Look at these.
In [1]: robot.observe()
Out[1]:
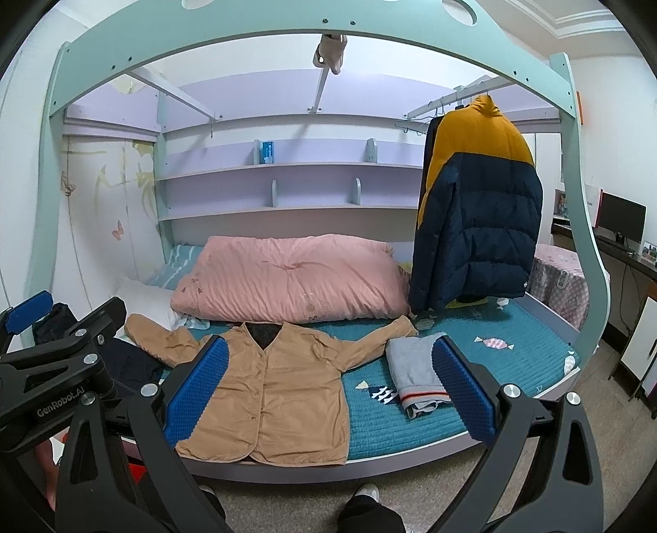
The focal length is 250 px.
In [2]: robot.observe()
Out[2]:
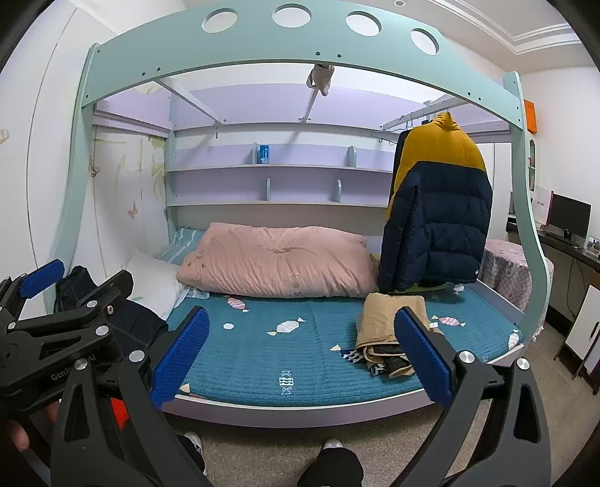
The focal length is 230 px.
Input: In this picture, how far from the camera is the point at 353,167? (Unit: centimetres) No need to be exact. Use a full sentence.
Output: Looking through the camera, the point at 353,167 is about 138 cm away.
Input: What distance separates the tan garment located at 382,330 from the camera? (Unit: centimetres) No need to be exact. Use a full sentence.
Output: The tan garment located at 382,330 sits 65 cm from the camera.
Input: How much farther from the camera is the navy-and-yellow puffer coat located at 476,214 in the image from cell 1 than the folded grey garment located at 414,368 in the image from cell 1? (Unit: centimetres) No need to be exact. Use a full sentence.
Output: Depth-wise, the navy-and-yellow puffer coat located at 476,214 in the image from cell 1 exceeds the folded grey garment located at 414,368 in the image from cell 1 by 10 cm.
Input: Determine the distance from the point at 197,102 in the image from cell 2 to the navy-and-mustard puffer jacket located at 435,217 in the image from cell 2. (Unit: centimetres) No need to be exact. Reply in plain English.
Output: Straight-line distance, the point at 197,102 in the image from cell 2 to the navy-and-mustard puffer jacket located at 435,217 in the image from cell 2: 121 cm.
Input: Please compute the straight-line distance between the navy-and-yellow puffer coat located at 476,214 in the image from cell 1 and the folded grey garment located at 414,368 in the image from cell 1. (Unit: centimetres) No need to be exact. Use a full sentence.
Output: The navy-and-yellow puffer coat located at 476,214 in the image from cell 1 and the folded grey garment located at 414,368 in the image from cell 1 sit about 54 cm from each other.
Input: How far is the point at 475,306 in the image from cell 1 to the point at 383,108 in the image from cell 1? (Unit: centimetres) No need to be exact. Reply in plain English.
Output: Straight-line distance, the point at 475,306 in the image from cell 1 to the point at 383,108 in the image from cell 1: 122 cm.
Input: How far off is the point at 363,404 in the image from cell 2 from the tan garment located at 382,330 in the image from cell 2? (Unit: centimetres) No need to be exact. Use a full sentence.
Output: The vector from the tan garment located at 382,330 in the image from cell 2 to the point at 363,404 in the image from cell 2 has a length of 24 cm.
